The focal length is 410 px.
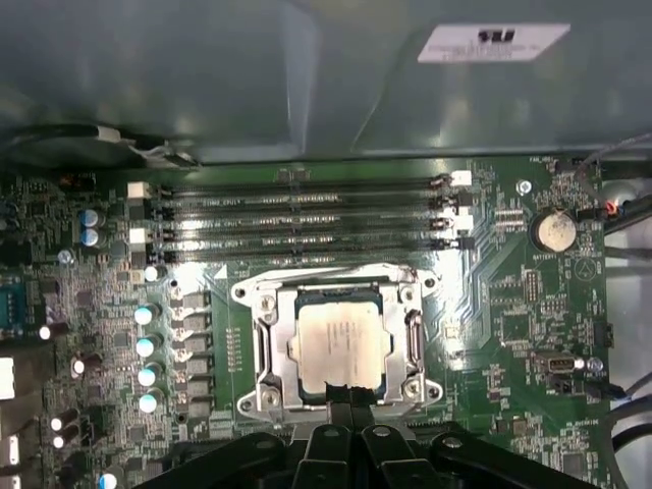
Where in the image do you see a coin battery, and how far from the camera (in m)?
(556, 231), 0.204 m

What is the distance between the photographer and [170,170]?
0.646ft

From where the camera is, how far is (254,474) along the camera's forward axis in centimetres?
9.9

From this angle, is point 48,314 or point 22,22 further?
point 48,314

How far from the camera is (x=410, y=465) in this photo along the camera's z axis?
0.09 metres

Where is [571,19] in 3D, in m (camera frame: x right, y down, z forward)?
(0.053, -0.049, 0.086)

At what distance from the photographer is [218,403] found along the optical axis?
0.654 feet

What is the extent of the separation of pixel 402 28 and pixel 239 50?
0.04 meters

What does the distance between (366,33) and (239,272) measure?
13.6 centimetres

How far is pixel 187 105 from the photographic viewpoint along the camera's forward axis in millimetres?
132

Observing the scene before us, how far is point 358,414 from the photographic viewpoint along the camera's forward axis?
0.13 meters

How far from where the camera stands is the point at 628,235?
0.753 feet

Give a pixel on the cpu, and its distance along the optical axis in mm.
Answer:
[340,340], 195 mm

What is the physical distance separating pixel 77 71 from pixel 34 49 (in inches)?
0.48

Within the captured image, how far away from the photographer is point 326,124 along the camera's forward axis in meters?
0.15

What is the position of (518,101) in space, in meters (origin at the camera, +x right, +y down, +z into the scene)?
(0.064, -0.050, 0.133)

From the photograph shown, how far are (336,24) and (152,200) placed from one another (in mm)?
132

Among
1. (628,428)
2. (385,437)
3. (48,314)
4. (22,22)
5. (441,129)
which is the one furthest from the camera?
(628,428)

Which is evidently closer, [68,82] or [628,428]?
[68,82]
